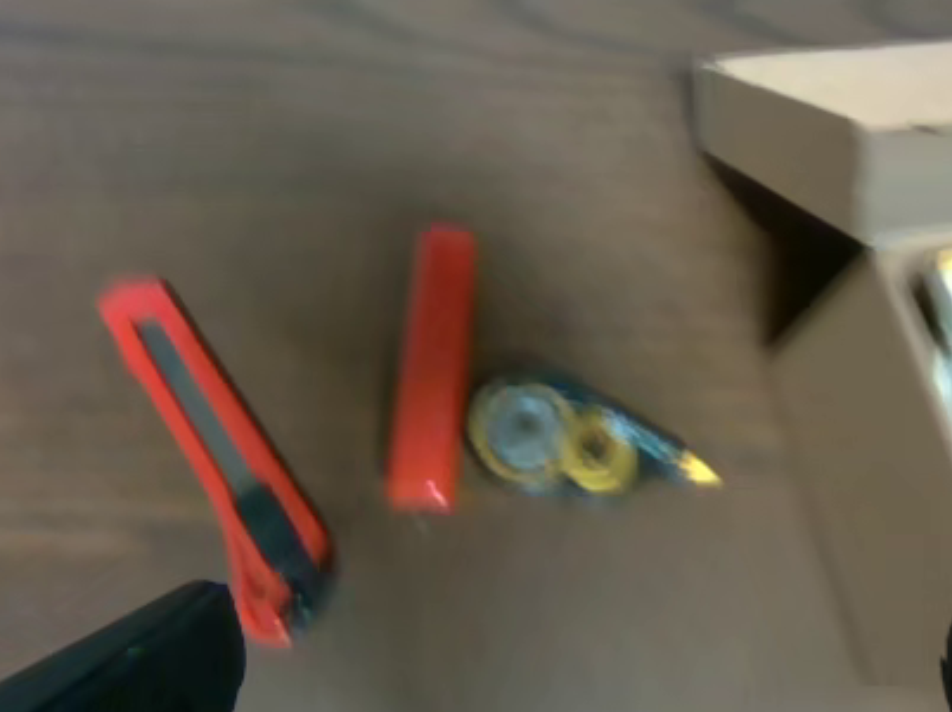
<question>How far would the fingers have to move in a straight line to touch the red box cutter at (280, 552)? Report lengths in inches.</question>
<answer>7.8 inches</answer>
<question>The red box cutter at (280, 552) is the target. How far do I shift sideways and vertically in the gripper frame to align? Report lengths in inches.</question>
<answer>left: 4.1 inches / down: 4.0 inches</answer>
